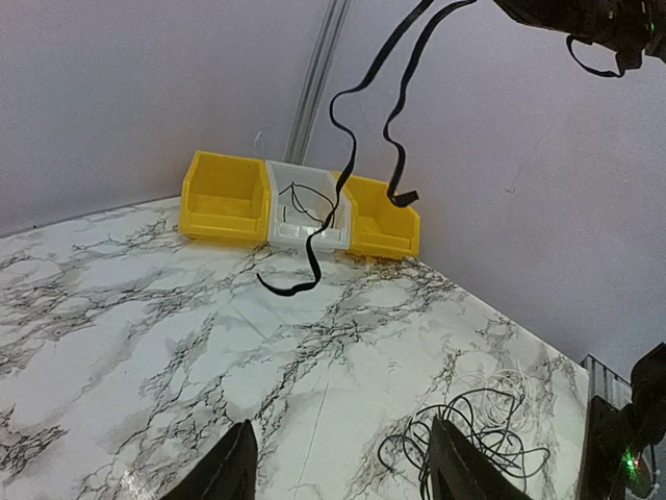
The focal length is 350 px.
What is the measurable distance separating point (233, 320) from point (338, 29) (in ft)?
2.00

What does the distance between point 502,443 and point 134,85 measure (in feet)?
2.15

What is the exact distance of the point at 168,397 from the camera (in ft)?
0.84

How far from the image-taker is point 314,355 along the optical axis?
1.157 ft

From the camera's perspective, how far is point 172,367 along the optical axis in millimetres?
285

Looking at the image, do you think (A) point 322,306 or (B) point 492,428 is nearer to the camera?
(B) point 492,428

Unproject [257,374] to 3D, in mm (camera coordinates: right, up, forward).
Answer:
(-77, -110, 311)

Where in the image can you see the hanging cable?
(283,291)

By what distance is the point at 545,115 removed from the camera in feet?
1.49

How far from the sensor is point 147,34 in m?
0.38

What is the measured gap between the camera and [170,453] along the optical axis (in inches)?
8.54

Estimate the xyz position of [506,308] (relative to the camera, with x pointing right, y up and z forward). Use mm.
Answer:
(299, -93, 579)

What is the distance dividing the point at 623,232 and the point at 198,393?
60.5 cm

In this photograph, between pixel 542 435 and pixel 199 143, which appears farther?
pixel 199 143

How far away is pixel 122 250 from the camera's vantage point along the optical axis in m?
0.39

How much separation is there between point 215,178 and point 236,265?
0.20 metres

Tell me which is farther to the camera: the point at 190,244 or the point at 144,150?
the point at 144,150

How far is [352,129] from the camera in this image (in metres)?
0.69
